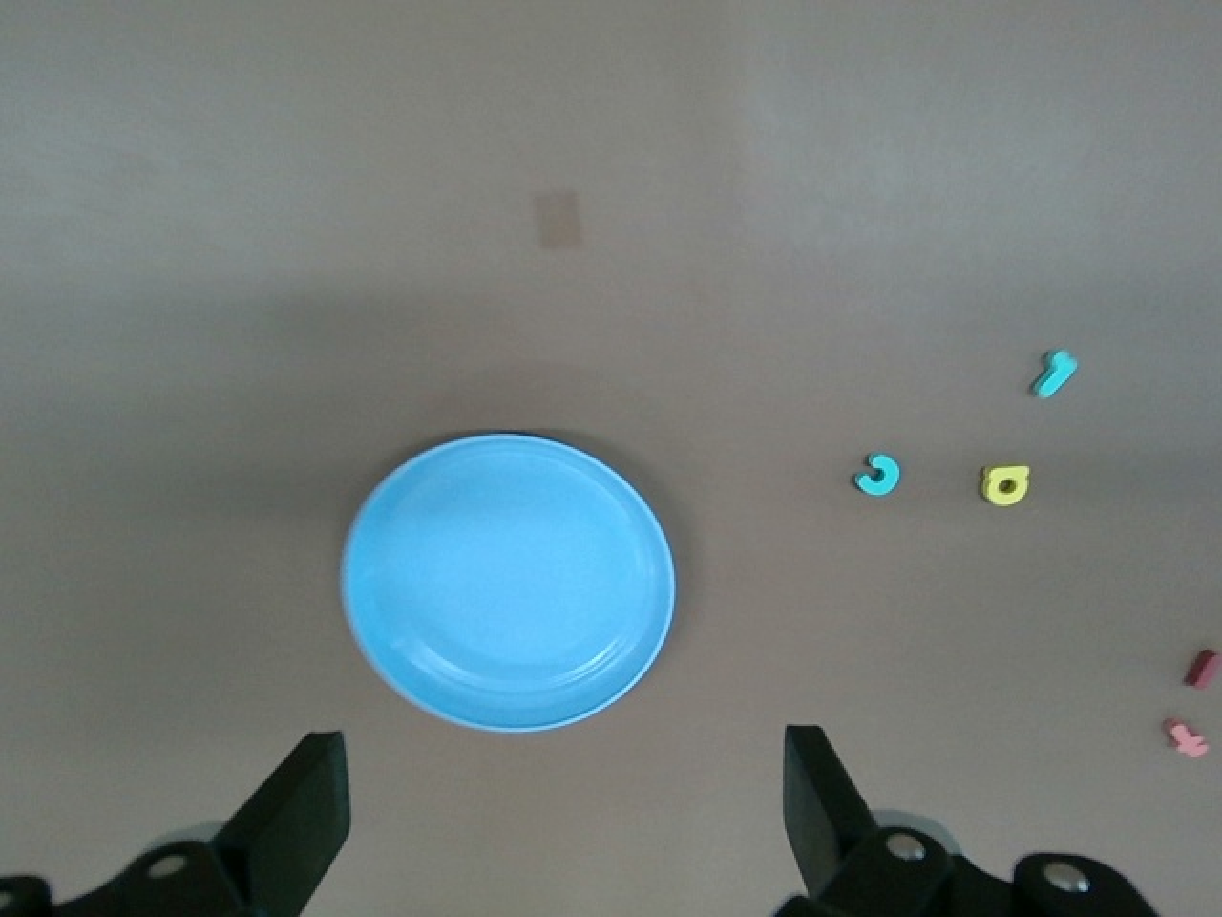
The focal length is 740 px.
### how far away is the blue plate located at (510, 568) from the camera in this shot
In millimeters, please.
460 millimeters.

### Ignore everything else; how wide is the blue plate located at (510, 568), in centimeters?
19.7 centimeters.

